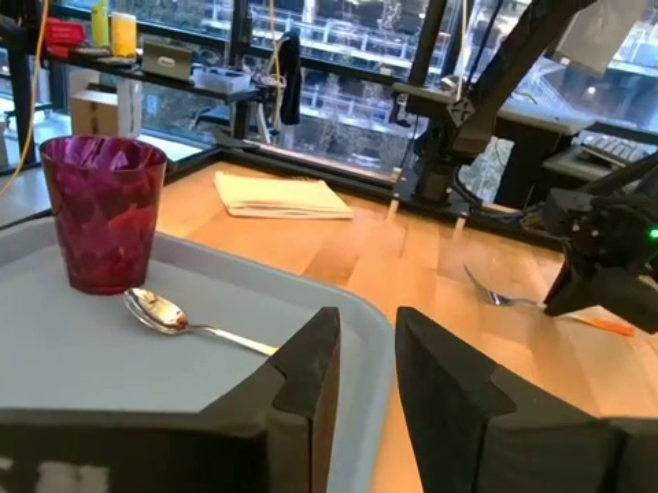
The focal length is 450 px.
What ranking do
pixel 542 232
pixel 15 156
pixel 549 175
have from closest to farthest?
pixel 542 232 < pixel 549 175 < pixel 15 156

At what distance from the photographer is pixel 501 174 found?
3.688 ft

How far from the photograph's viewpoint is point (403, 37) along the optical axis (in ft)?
10.133

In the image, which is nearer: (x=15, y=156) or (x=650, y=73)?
(x=15, y=156)

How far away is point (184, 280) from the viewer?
421 mm

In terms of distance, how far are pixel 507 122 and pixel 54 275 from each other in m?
1.001

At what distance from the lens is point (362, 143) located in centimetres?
337.4

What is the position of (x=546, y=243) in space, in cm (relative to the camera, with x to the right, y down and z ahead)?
(34.2, -0.5, 69.8)

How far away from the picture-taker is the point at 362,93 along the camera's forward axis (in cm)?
326.4

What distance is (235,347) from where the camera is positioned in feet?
1.148

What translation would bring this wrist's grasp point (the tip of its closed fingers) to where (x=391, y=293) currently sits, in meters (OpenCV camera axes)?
(0.058, 0.031, 0.369)

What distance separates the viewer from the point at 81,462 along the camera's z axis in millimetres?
35

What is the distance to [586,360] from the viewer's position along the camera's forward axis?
16.96 inches

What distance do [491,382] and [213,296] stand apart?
0.365 m

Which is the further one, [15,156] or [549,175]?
[15,156]

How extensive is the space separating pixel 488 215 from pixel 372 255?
26.8cm

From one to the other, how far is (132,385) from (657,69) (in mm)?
3750

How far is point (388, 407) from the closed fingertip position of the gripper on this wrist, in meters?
0.245

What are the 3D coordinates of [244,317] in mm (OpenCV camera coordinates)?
(-74, 62, 388)

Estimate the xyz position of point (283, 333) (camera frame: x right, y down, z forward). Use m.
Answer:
(-0.039, 0.074, 0.376)

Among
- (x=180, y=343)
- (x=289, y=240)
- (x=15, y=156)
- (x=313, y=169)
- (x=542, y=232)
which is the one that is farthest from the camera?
(x=15, y=156)

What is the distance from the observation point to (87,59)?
195.6cm

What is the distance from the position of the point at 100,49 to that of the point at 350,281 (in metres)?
2.224

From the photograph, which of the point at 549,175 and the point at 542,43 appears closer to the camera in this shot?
the point at 542,43

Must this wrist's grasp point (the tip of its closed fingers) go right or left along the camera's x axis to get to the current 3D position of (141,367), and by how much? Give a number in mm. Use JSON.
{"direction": "left", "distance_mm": 141}

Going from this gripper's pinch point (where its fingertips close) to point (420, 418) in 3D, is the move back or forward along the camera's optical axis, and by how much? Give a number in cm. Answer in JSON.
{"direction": "back", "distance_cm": 2.6}

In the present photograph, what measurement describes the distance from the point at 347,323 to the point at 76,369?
21.7 cm
